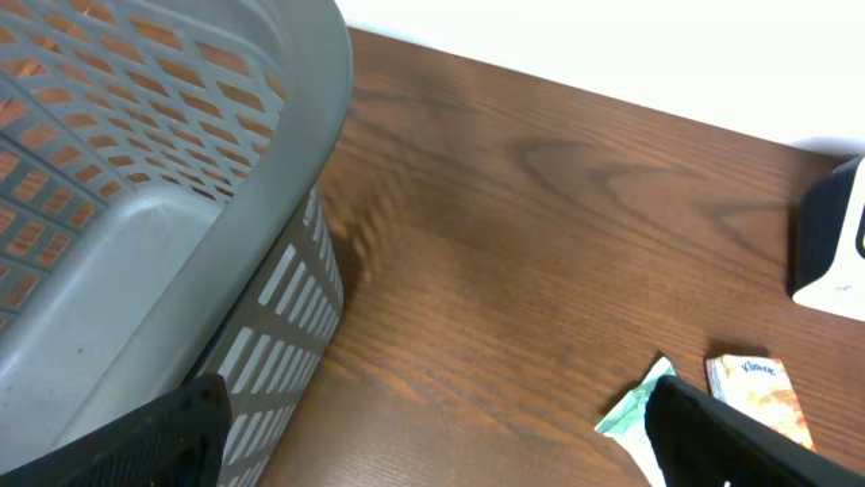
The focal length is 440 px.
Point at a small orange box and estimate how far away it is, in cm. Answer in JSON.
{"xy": [760, 392], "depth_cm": 32.9}
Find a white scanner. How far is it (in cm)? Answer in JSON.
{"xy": [831, 250], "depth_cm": 35.5}
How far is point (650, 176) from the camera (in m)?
0.44
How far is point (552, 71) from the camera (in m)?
0.47
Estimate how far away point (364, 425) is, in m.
0.35
